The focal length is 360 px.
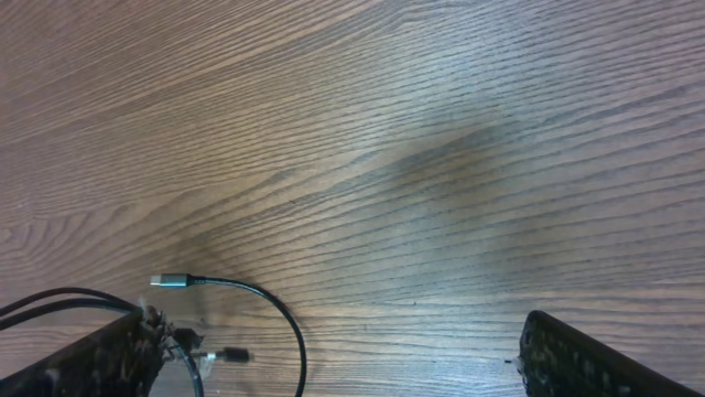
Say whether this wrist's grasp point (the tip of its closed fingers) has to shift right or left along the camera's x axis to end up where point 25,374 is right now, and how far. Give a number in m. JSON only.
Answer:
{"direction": "left", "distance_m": 0.056}

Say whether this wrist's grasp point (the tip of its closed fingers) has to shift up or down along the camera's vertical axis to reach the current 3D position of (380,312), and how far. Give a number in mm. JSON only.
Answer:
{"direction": "down", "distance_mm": 59}

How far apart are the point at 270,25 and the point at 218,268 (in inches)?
8.45

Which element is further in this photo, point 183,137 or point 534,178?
point 183,137

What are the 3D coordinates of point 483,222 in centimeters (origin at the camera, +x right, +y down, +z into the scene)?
(9.5, 1.8, 25.4)

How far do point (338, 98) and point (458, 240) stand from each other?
13.8 cm

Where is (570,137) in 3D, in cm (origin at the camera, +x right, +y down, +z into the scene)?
(14.2, -3.8, 22.8)

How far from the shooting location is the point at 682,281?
0.736 feet

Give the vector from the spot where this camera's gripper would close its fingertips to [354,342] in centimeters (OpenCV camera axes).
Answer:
(0.4, 8.9, 20.8)

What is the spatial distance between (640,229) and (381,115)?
0.184 m

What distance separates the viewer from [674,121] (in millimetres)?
211

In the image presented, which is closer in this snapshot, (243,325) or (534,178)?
(534,178)

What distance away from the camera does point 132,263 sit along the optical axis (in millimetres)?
363

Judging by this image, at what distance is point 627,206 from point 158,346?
10.44 inches

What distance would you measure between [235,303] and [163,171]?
0.140 m

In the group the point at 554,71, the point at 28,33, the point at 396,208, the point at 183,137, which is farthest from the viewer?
the point at 28,33

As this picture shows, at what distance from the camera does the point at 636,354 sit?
240 millimetres

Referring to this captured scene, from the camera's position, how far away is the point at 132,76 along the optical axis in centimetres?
32.1

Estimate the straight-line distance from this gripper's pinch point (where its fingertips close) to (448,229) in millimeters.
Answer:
183

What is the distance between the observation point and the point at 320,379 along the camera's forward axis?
321mm

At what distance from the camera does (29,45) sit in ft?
1.154

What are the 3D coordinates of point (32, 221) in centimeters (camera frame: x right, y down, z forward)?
(-35.6, 2.8, 39.8)

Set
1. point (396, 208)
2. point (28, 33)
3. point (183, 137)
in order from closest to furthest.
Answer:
point (396, 208) < point (183, 137) < point (28, 33)

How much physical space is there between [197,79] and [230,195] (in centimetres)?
10.2

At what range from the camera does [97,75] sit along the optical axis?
0.333 meters

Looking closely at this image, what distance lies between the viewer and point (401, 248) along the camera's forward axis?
0.275 metres

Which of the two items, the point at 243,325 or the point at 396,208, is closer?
the point at 396,208
